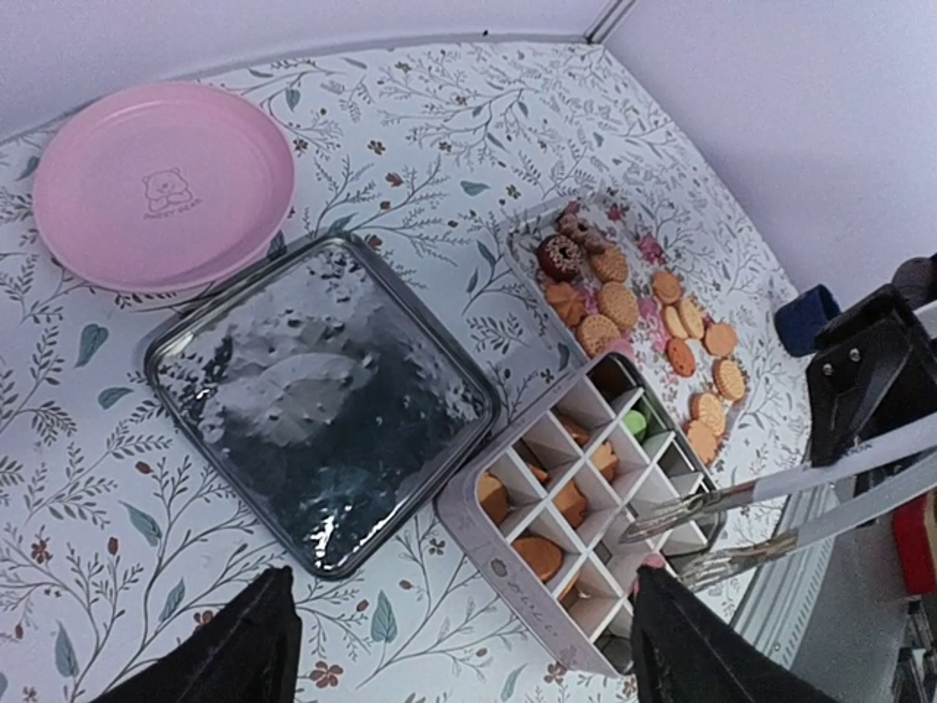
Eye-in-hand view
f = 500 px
How far left/right must the TCP travel to sit in line with the lid @ 316,384? [millimeters] A rough figure will do. Answer in a sentence.

That's 96 millimetres left.

how much to move the arm left or right and up or down so it lines up with the pink plate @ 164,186
[millimeters] A rough figure will do. Reply in plain English.

222 millimetres left and 59 millimetres up to line up with the pink plate.

How far ahead along the tool axis is the pink plate from the TCP? [millimeters] A rough figure will do. Tell me briefly.

About 267 millimetres, forward only.

Measured only along the gripper's pointing direction, how far away from the fingertips is the lid @ 316,384? [millimeters] A rough figure will do. Tell me briefly.

209 millimetres more.

